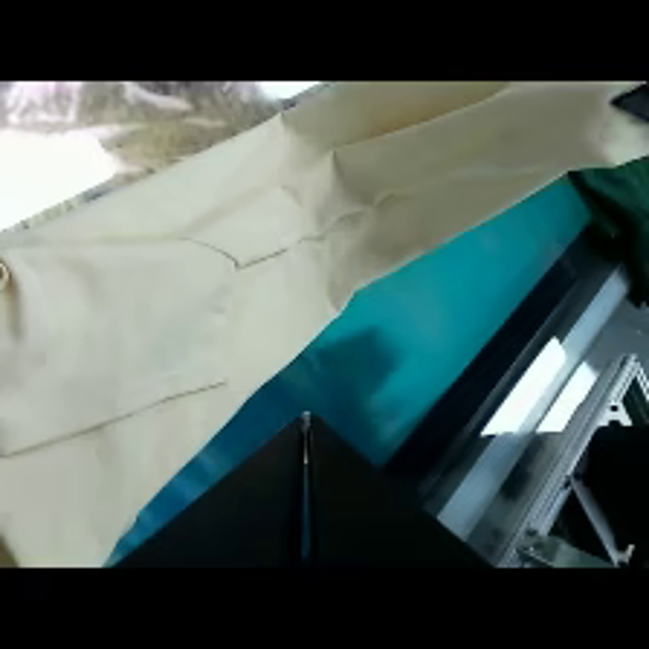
depth of pixel (x=569, y=436): 0.809 m
depth of pixel (x=210, y=467): 0.531 m
depth of pixel (x=114, y=418): 0.478 m
depth of pixel (x=53, y=380): 0.452 m
depth of pixel (x=114, y=444): 0.476 m
